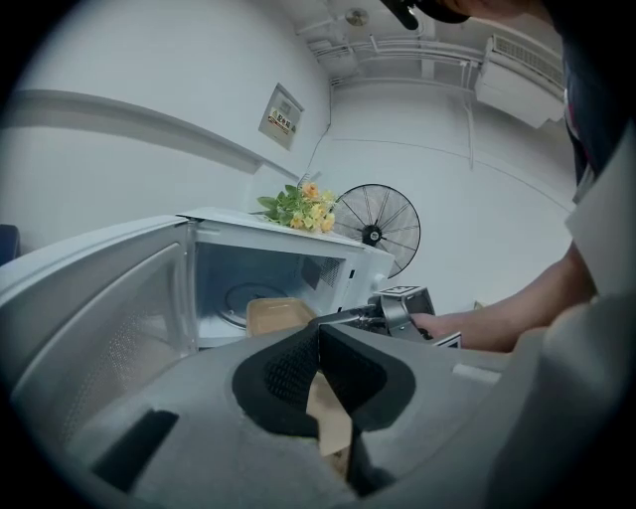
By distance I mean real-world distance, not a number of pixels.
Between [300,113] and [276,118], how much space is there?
1.214 ft

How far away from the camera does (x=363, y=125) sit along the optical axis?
1487mm

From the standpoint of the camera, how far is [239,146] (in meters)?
0.97

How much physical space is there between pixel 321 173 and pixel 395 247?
129.1 centimetres

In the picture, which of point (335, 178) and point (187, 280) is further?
point (335, 178)

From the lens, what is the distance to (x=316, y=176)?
1.78 m

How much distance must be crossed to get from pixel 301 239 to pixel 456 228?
1.69 metres

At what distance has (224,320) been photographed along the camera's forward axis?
0.28 meters

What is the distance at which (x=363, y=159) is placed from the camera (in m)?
1.54

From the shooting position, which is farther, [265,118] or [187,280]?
[265,118]

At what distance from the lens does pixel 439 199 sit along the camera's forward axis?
4.019 ft

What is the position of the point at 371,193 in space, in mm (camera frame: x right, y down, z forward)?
(405, -447, 1066)

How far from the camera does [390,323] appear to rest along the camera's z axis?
15.6cm

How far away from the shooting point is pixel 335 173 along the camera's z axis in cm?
170.5

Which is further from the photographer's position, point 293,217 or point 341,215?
point 341,215

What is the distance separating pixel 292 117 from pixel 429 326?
190.4 centimetres

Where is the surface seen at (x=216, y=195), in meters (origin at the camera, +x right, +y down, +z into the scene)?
(-0.850, -0.475, 1.074)
